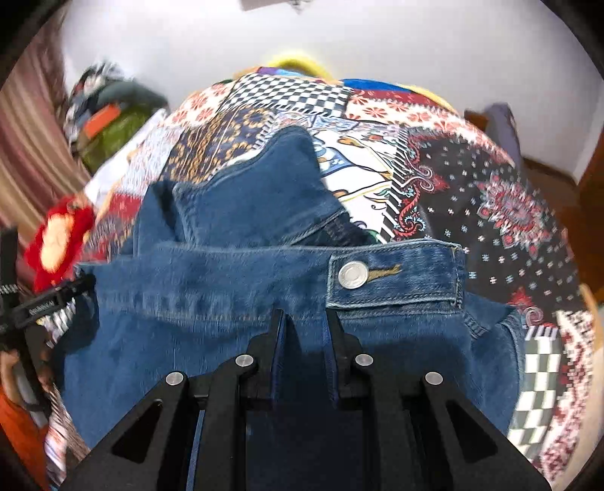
Report the depth value at the point at (320, 132). Use a full sentence.
Relative to the camera, the point at (320, 132) sits at a depth of 25.2 centimetres.
The point at (384, 286) or the point at (445, 119), which one's closer? Use a full sentence.
Comparing how far the point at (445, 119) and the point at (384, 286) are from the camera, the nearer is the point at (384, 286).
The point at (339, 260) nearer to the lens than the point at (401, 72)?
Yep
Quick one: depth of the point at (342, 212)? Use a full sentence.
In this image, the depth of the point at (342, 212) is roughly 13.5 centimetres.
At what distance from the camera does the point at (290, 327) appear? Use a full sentence.
The depth of the point at (290, 327) is 11.9 centimetres.
